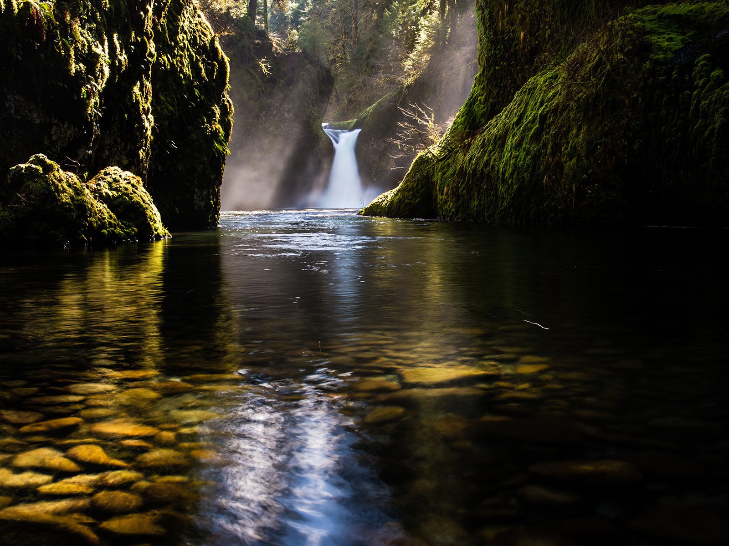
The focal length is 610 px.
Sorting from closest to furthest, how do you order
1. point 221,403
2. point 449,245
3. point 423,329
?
point 221,403, point 423,329, point 449,245

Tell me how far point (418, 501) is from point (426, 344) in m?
1.43

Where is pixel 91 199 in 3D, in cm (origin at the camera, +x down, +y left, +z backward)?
(-120, 442, -967)

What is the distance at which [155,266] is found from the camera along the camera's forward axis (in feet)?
20.4

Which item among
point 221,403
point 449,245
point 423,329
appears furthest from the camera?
point 449,245

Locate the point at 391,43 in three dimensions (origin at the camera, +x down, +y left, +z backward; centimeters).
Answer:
(-1723, -203, -4590)

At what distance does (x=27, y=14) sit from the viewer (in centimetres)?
903

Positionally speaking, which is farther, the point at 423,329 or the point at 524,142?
the point at 524,142

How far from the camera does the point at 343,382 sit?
7.22 feet

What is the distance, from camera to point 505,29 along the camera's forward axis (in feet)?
53.8

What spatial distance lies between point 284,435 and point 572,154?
1124 cm

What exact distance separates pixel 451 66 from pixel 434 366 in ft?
113

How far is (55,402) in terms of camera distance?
197 cm

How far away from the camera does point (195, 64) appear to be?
14.6m

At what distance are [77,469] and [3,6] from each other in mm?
9669

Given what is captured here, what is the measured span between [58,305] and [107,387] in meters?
2.03

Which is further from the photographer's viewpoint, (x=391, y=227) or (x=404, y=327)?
(x=391, y=227)

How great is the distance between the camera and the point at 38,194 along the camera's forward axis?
8751 mm

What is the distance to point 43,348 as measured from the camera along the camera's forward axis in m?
2.70

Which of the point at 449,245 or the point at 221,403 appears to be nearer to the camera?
the point at 221,403

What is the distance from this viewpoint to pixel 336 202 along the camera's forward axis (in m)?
36.9

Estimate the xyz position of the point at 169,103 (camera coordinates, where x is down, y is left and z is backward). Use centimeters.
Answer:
(-381, 439, -1351)

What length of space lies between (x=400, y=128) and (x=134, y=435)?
3415 cm
